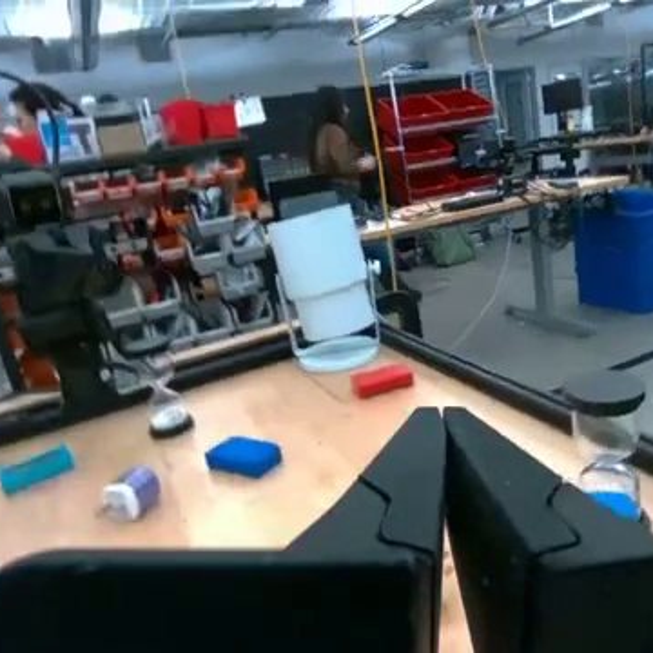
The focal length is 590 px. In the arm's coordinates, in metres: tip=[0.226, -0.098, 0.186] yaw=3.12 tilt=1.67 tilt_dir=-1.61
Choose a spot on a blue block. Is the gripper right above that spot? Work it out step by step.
Blue block: at (247, 456)
Where the gripper would land: below the image
Offset right in the image ≈ -0.160 m
Offset up in the image ≈ 0.364 m
Image right, in the arm's axes = (cos(yaw), sin(yaw)) = (cos(3.12), sin(3.12)) = (-1.000, 0.022)
Image up, in the arm's axes = (-sin(yaw), cos(yaw)) = (-0.022, -1.000)
Move = offset right × image right + offset up × image up = -0.160 × (-1.000, 0.022) + 0.364 × (-0.022, -1.000) = (0.152, -0.368) m
New position = tip + move = (0.226, -0.098) + (0.152, -0.368) = (0.378, -0.466) m
Distance to move = √(0.152² + (-0.368)²) = 0.398 m
Lined up (within 0.02 m)? 0.398 ≥ 0.02, so no
